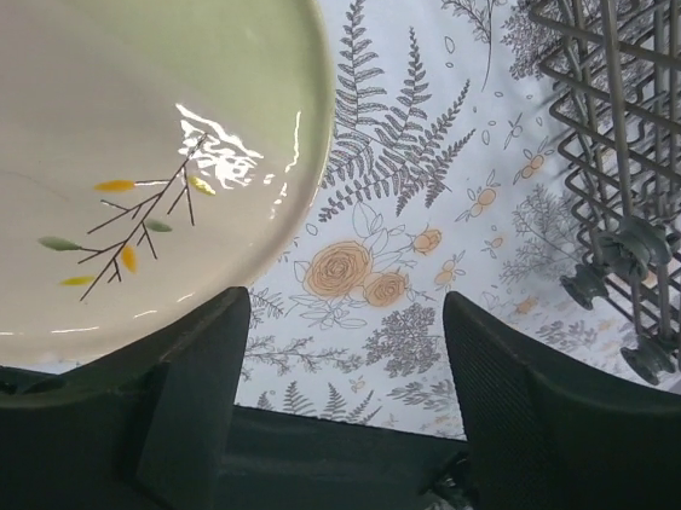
(1) The cream plate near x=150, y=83, left of the hand or right of it?
Solution: left
(2) what's the forward distance to the cream plate from the fingertips along the approach axis
Solution: 0.074 m
(3) How far ahead of the fingertips is the rack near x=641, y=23, measured along the gripper's pointing direction?
Solution: 0.168 m
(4) Lateral shift needed to align the end effector with the rack?
Solution: 0.157 m right
